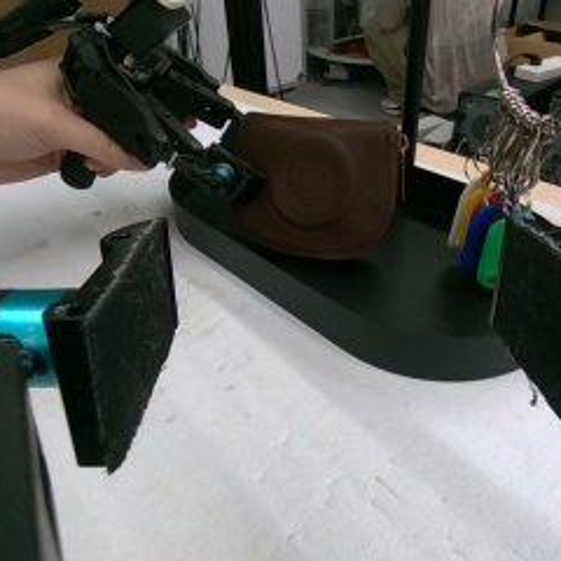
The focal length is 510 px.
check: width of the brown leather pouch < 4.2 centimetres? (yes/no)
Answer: no
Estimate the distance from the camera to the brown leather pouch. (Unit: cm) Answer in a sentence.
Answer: In this image, the depth of the brown leather pouch is roughly 29.3 centimetres.
